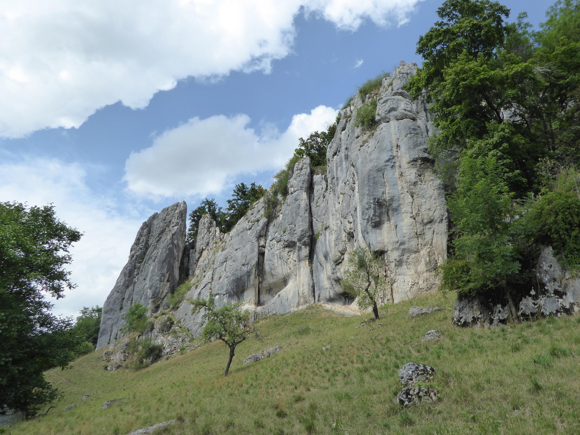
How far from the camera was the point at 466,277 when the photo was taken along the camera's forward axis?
14148 millimetres

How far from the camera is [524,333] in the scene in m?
11.1

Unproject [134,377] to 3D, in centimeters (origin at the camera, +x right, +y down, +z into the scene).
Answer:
(-1634, 1683, 3284)

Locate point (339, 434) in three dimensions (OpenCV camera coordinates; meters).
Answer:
(1.11, 4.90, 7.04)

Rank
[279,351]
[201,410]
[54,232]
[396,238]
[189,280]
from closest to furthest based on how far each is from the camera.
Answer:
1. [201,410]
2. [54,232]
3. [279,351]
4. [396,238]
5. [189,280]

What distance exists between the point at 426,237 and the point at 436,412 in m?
21.4

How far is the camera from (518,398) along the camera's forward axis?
6633 mm

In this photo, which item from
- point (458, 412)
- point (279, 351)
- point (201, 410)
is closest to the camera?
point (458, 412)

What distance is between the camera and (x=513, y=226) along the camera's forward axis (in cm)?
1349

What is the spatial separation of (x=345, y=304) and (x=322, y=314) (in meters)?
2.88

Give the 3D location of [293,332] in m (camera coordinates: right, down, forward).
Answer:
(0.28, 10.25, 27.73)

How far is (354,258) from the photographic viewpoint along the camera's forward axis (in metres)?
24.8

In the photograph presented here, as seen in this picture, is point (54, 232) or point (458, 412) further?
point (54, 232)

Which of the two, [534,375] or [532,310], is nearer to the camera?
[534,375]

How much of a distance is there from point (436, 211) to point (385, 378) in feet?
63.6

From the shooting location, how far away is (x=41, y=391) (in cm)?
1352

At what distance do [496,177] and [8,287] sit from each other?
22.9 meters

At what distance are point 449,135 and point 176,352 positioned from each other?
3766 cm

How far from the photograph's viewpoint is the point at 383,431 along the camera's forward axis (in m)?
6.80

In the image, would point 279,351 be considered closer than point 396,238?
Yes

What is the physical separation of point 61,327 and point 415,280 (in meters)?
24.1

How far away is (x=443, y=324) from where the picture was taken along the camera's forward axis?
606 inches

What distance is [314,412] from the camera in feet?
28.3
